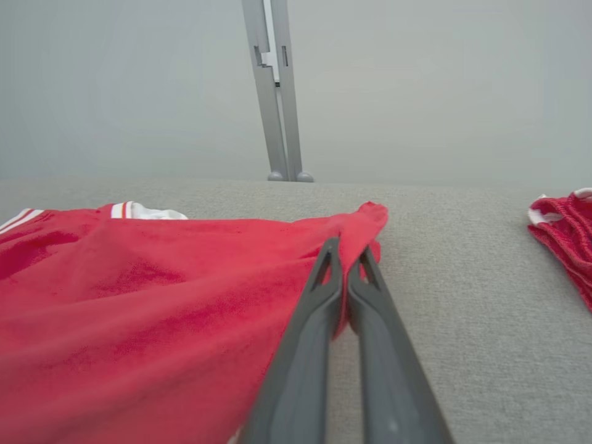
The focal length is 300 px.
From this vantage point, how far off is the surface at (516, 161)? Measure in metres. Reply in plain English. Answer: The surface at (516, 161) has a depth from the camera of 0.584 m.
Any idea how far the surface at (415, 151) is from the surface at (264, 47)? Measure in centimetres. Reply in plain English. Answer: The distance from the surface at (415, 151) to the surface at (264, 47) is 36.7 cm.
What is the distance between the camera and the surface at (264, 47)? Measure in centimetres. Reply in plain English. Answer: In this image, the depth of the surface at (264, 47) is roughly 58.9 cm.
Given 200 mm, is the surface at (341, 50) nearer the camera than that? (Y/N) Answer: N
